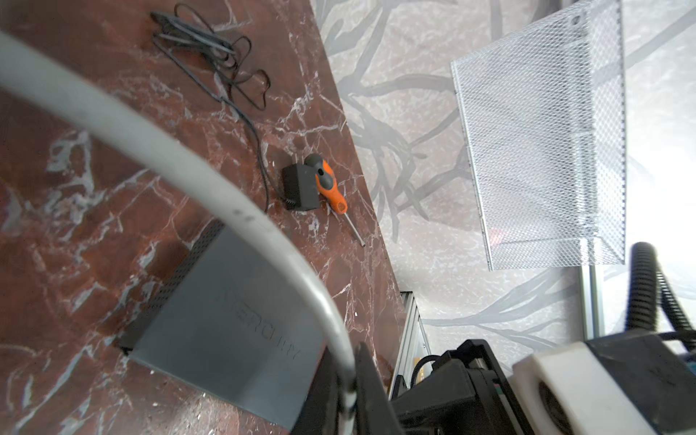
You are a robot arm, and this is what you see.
Seen from the camera, which is farther off, the point at (65, 401) or the point at (430, 67)?
point at (430, 67)
Could you estimate how far the point at (563, 381) is from the camera, in mm? Roughly is fine.
86
The point at (503, 340) nearer to the lens than the point at (522, 19)?
no
please estimate depth for the point at (555, 256)
Answer in mm. Roughly is fine.
445
The point at (522, 19) to the point at (555, 256), how far, in mm? Roughly is fine.
383
Looking at this photo, what's the depth of the point at (259, 406), in mm? Roughly is fine.
191
